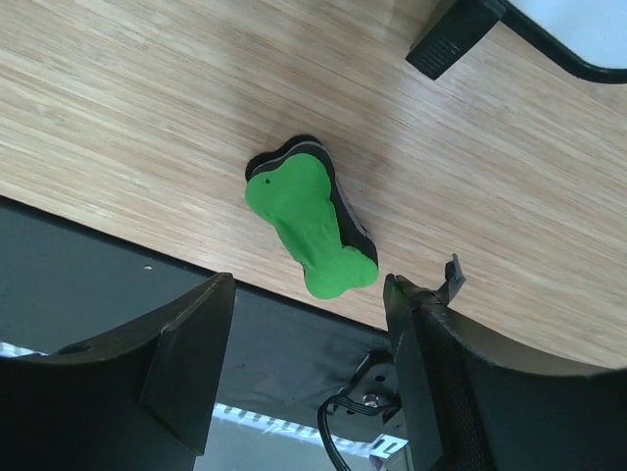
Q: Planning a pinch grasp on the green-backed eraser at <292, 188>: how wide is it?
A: 3.3 centimeters.
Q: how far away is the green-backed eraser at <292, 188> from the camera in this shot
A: 15.5 centimeters.
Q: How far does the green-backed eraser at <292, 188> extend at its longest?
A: 7.3 centimeters.
